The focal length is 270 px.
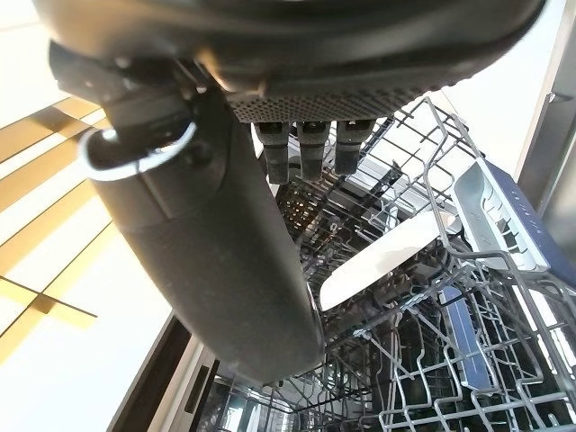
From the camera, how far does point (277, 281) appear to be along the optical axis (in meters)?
0.07

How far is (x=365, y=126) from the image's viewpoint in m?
0.12

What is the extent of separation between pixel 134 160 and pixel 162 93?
0.043ft

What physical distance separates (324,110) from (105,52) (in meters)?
0.05

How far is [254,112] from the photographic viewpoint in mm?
77

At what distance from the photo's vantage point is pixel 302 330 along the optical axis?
0.265 ft

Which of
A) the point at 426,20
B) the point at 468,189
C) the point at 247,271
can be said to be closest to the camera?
the point at 426,20

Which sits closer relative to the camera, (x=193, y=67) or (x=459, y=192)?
(x=193, y=67)

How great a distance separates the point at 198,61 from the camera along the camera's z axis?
0.05m

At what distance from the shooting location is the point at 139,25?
41 millimetres

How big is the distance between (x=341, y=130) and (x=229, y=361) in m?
0.11

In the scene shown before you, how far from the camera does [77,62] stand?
0.153 feet

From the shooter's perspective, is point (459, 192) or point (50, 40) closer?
point (50, 40)

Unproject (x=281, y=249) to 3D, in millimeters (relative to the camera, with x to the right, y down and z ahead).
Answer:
(-2, 7, 69)

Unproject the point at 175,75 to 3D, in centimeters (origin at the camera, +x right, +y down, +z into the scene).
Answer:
(-2.0, -2.6, 4.8)

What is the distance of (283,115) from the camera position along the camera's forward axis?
7.8cm

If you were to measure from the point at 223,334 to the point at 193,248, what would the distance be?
2.7cm

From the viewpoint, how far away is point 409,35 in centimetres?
4.2

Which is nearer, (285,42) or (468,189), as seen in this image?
(285,42)

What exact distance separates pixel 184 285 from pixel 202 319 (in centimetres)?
1.1

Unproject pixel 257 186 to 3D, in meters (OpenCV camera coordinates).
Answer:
(-0.007, -0.008, 0.061)

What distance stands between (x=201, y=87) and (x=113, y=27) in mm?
15

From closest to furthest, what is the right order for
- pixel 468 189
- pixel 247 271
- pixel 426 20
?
pixel 426 20, pixel 247 271, pixel 468 189
